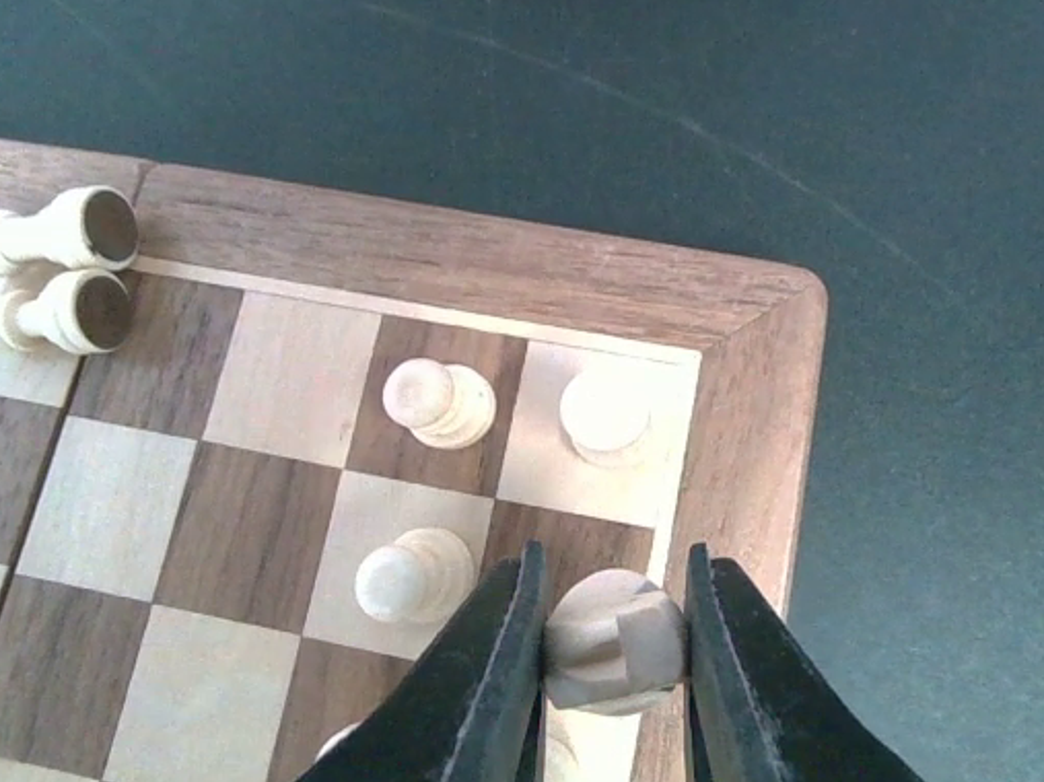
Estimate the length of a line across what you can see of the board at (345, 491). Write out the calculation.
Real size ≈ 14.9 cm
Edges: (18, 485), (798, 501)
Size in the image = √((798 − 18)² + (501 − 485)²) = 780 px
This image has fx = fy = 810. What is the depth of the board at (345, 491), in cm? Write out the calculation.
Distance from the camera = focal length × real size / size in the image = 810 × 14.9 / 780 = 15.5 cm
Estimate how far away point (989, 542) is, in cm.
16.4
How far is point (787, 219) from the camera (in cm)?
18.3
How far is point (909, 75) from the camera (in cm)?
18.9
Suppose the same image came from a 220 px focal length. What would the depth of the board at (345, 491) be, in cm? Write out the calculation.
Distance from the camera = focal length × real size / size in the image = 220 × 14.9 / 780 = 4.2 cm
